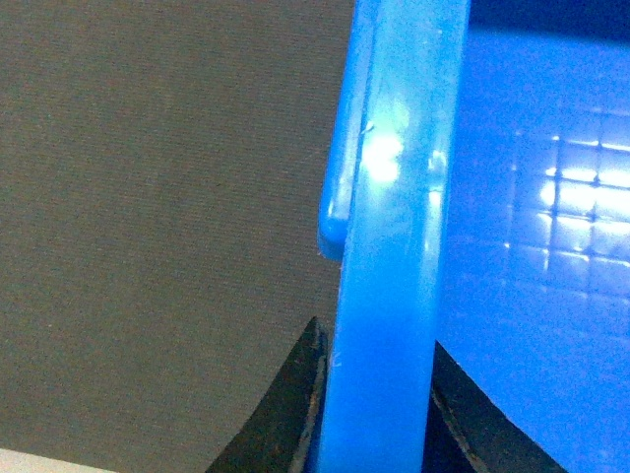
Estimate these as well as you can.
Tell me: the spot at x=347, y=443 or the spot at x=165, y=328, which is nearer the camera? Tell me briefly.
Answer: the spot at x=347, y=443
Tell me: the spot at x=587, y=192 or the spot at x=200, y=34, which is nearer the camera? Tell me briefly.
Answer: the spot at x=587, y=192
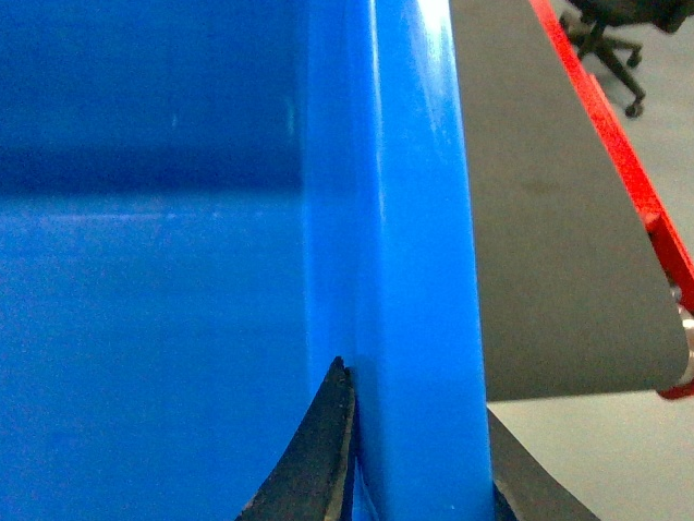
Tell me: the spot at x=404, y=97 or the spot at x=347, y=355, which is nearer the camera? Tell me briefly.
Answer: the spot at x=404, y=97
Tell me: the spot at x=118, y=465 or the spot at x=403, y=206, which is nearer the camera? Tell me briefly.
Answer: the spot at x=403, y=206
